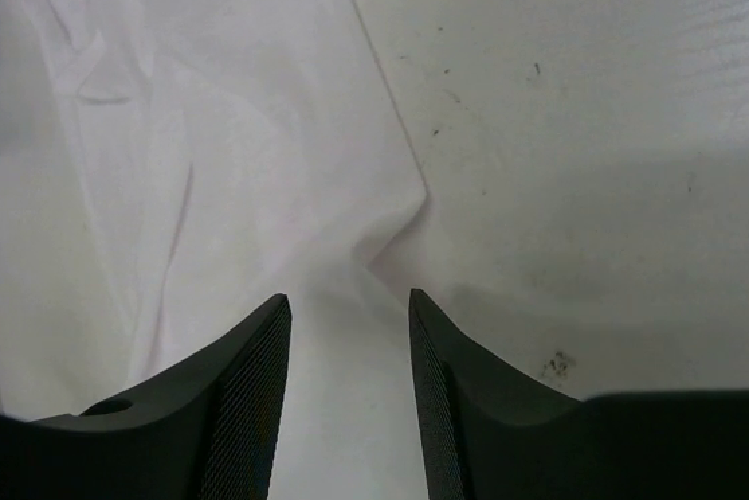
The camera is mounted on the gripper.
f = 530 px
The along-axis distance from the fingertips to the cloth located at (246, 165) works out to 8.5 cm.
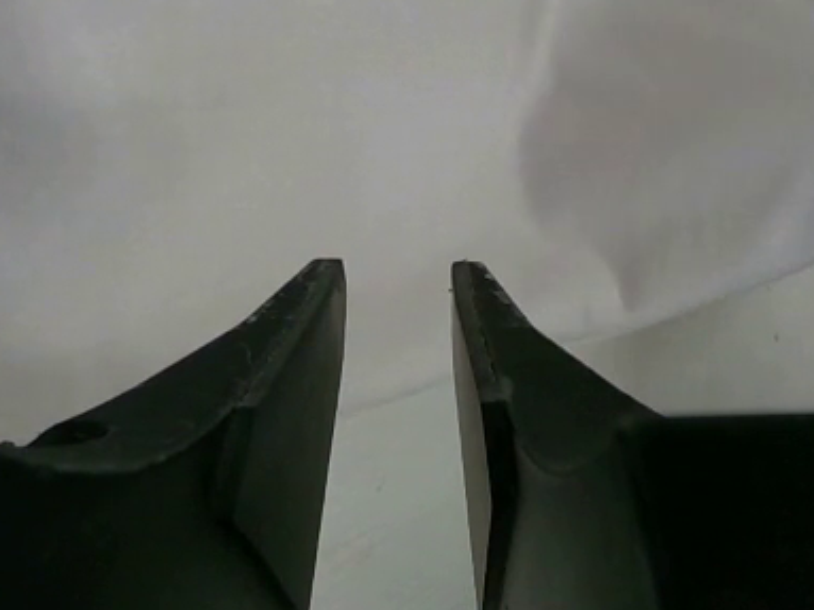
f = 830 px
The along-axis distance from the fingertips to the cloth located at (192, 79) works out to 8.1 cm.
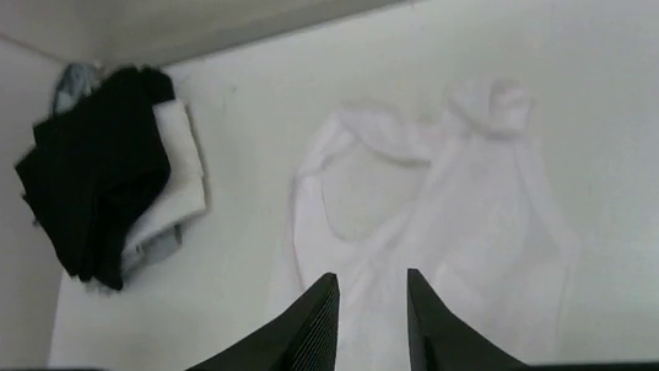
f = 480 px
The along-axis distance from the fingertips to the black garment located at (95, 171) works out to 24.9 cm.
